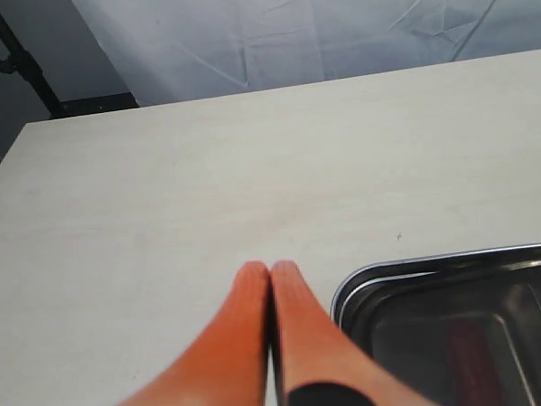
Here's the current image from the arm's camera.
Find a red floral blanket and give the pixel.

No red floral blanket in view, so I can't say.

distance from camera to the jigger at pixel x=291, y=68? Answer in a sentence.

I can't spot any jigger.

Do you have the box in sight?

Yes.

